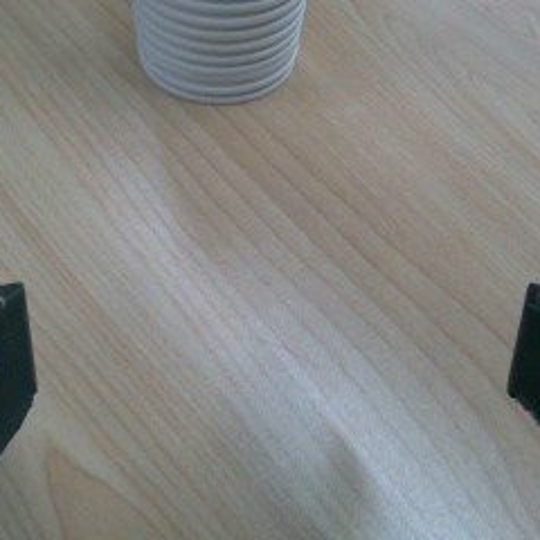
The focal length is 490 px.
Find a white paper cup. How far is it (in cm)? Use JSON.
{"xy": [219, 46], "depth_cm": 18.7}
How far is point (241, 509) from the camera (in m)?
0.135
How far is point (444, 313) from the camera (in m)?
0.166
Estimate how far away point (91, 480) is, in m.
0.137
